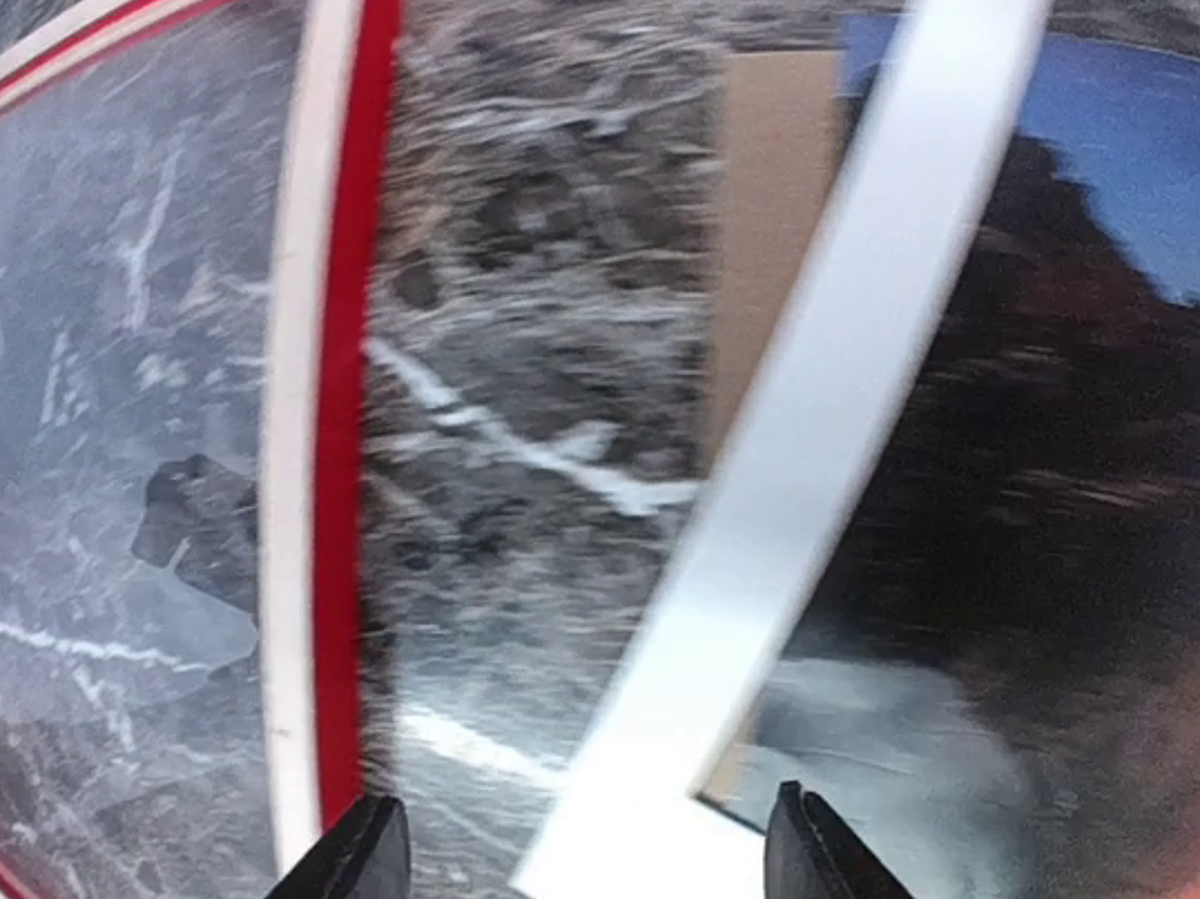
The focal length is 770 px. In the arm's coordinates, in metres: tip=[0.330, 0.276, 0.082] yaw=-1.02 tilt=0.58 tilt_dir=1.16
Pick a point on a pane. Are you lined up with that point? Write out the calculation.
Pane: pixel (101, 337)
Spot straight below the gripper: (695, 696)
Gap right in the image ≈ -0.213 m
Gap up in the image ≈ 0.094 m
Image right, in the arm's axes = (cos(yaw), sin(yaw)) = (cos(-1.02), sin(-1.02)) = (0.523, -0.852)
Image up, in the arm's axes = (-sin(yaw), cos(yaw)) = (0.852, 0.523)
Move = gap right · image right + gap up · image up = -0.213 · (0.523, -0.852) + 0.094 · (0.852, 0.523) = (-0.031, 0.231) m
New position = tip + move = (0.330, 0.276) + (-0.031, 0.231) = (0.299, 0.507) m
Length of the move = √((-0.031)² + 0.231²) = 0.233 m
Lined up (within 0.02 m)? 0.233 ≥ 0.02, so no
